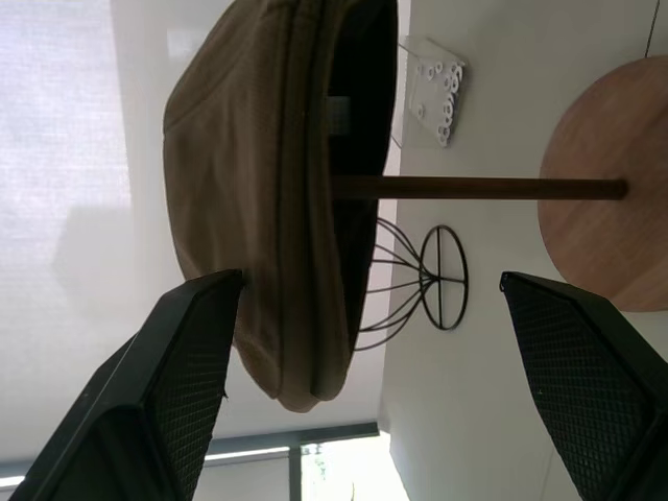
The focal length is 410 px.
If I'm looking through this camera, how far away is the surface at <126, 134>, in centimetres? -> Approximately 63.5 centimetres
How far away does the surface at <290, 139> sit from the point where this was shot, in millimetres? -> Approximately 87 millimetres
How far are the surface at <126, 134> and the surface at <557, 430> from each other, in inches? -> Approximately 27.5 inches
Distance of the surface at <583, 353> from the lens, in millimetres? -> Approximately 71 millimetres
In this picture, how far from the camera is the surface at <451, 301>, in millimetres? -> Approximately 461 millimetres
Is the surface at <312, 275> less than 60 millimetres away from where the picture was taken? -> No
